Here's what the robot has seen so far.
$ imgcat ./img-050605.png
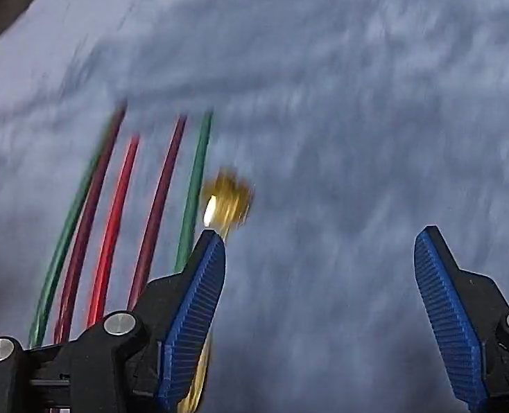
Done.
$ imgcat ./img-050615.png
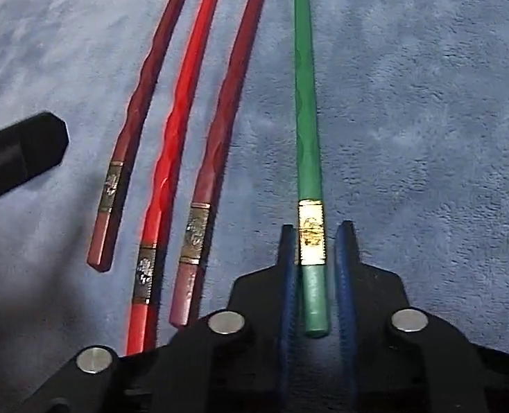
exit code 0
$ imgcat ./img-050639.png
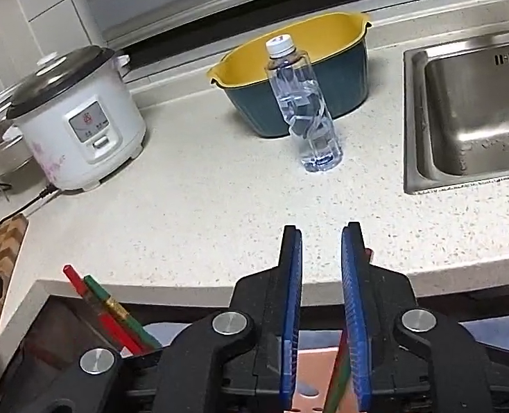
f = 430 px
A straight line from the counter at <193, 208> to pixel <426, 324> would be 54.3 cm long.
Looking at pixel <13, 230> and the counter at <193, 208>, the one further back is pixel <13, 230>.
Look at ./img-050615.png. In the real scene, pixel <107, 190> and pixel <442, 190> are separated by 11.5 cm, point to point.
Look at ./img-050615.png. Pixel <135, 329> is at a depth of 12.9 cm.
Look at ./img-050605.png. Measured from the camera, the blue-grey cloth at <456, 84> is 22.3 cm away.
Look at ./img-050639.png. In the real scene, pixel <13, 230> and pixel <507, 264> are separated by 80.7 cm, point to point.
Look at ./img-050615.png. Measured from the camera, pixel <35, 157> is 12.2 cm away.
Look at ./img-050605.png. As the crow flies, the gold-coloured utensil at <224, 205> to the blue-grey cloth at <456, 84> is 14.9 cm.
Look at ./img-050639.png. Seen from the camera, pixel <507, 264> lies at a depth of 33.5 cm.
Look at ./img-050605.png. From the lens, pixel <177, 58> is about 29.9 cm away.
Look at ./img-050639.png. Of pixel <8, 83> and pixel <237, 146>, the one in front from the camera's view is pixel <237, 146>.
